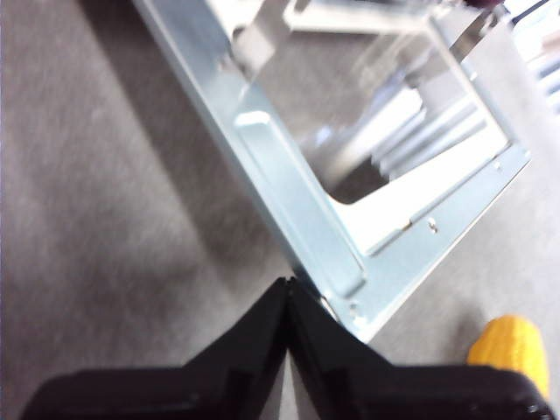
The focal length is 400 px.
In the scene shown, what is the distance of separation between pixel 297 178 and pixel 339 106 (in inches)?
6.65

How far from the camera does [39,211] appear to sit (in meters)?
0.137

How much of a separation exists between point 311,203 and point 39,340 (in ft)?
0.313

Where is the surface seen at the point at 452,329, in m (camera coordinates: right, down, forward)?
(0.112, 0.080, 0.268)

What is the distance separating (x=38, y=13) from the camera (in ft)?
0.542

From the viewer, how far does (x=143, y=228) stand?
158mm

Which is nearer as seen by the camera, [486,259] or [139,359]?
[139,359]

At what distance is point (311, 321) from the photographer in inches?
3.83

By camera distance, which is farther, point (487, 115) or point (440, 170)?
point (487, 115)

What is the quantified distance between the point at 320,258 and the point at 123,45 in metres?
0.141

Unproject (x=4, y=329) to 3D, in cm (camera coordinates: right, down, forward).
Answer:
(-8.4, 3.6, 11.9)

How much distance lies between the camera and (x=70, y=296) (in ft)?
0.438

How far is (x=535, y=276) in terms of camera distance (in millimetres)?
401

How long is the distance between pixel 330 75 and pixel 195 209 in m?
0.169

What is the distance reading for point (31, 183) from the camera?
0.456ft

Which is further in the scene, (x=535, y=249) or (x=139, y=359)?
(x=535, y=249)

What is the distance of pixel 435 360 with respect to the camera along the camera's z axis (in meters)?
0.242
